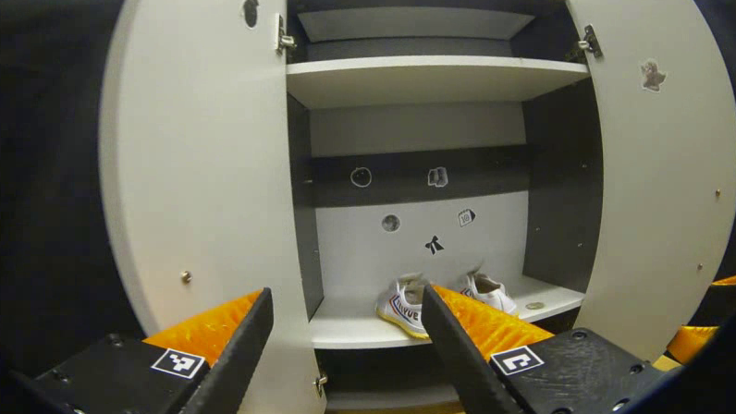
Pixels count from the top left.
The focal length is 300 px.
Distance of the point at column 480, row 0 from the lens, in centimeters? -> The depth of the point at column 480, row 0 is 34 cm.
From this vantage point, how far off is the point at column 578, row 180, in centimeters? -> The point at column 578, row 180 is at a depth of 42 cm.
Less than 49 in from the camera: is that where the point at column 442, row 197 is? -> Yes
